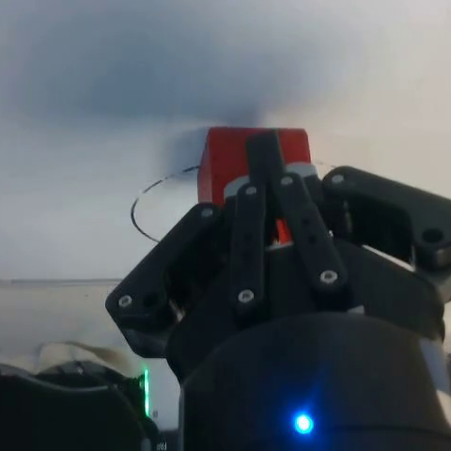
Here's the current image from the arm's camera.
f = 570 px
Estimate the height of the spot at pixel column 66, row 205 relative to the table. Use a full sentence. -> The spot at pixel column 66, row 205 is 0.000 m above the table.
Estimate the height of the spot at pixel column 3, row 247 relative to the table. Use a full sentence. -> Relative to the table, the height of the spot at pixel column 3, row 247 is 0.000 m.
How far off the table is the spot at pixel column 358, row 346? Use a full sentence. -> Relative to the table, the height of the spot at pixel column 358, row 346 is 0.128 m.
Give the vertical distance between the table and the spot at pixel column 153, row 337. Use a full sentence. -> The spot at pixel column 153, row 337 is 0.115 m above the table.
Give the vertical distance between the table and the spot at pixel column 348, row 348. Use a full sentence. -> Measured up from the table, the spot at pixel column 348, row 348 is at 0.129 m.
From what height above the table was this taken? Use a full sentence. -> The lens's height over the table is 0.147 m.
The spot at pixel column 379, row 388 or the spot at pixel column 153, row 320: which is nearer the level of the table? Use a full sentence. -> The one that's lower is the spot at pixel column 153, row 320.
